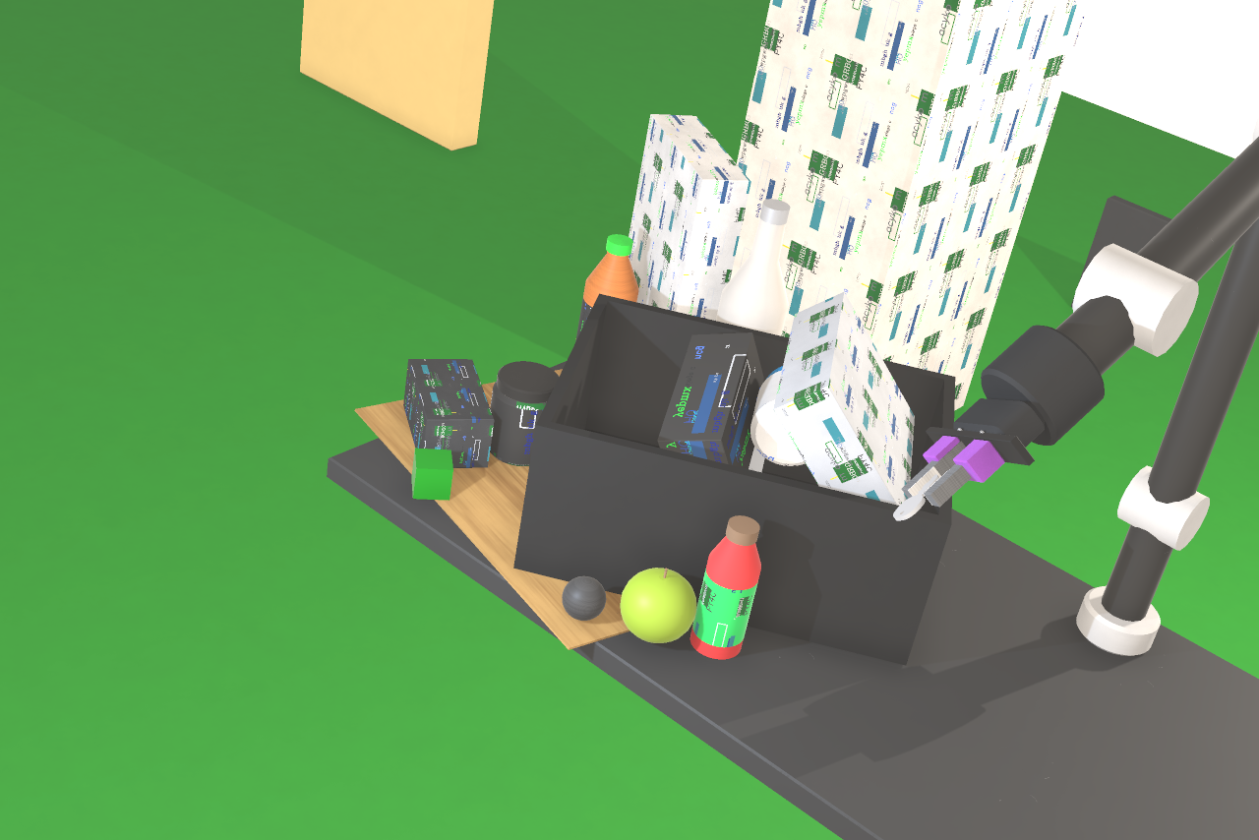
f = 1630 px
Prompt: distance from the ball seen at (583, 598) to the box seen at (449, 410)? Use m.
Response: 0.30 metres

Prompt: Please tell me the depth of the bottle seen at (728, 591) as seen from the camera. Use m.
Response: 1.52 metres

Prompt: Depth estimate for the box seen at (449, 410), please. Use m.
Response: 1.74 metres

